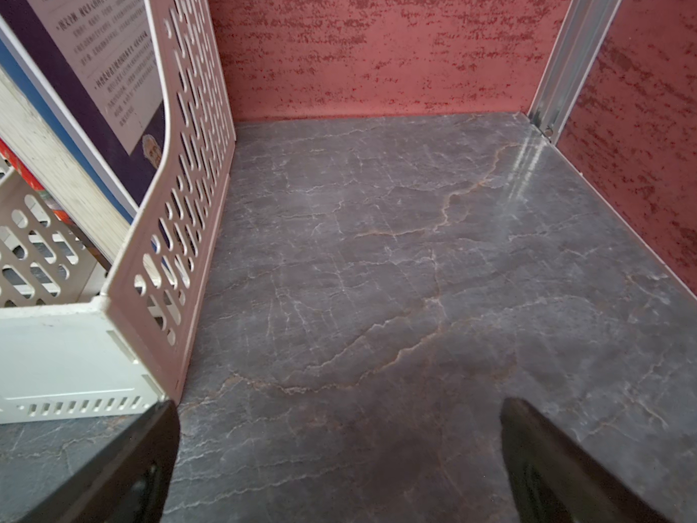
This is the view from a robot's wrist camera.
Is the gripper more to the left than the white slotted file rack at pixel [11, 244] is?
Answer: no
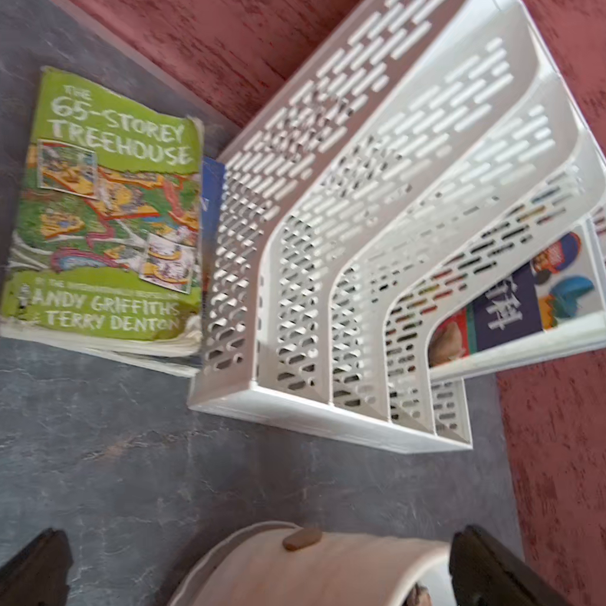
Is the gripper more to the left than the green paperback at pixel [109, 216] is?
Answer: no
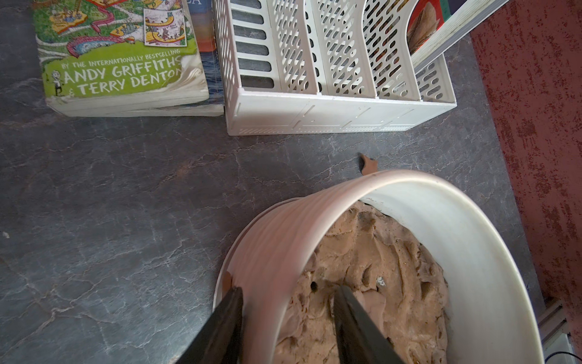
Is the gripper more to the left than the loose mud flake at pixel [368, 164] is?
Answer: yes
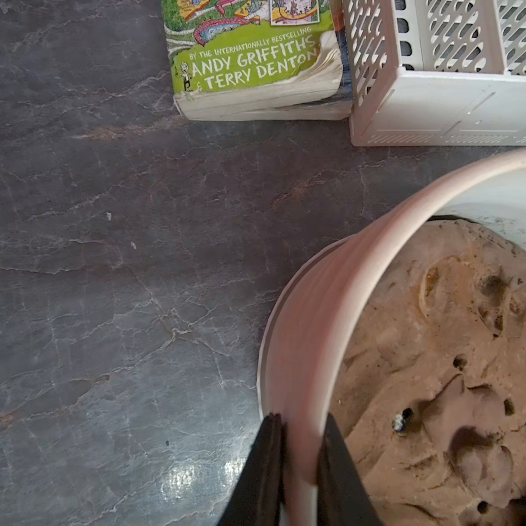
Is the gripper more to the left than the green paperback at pixel [255, 68] is?
Answer: no
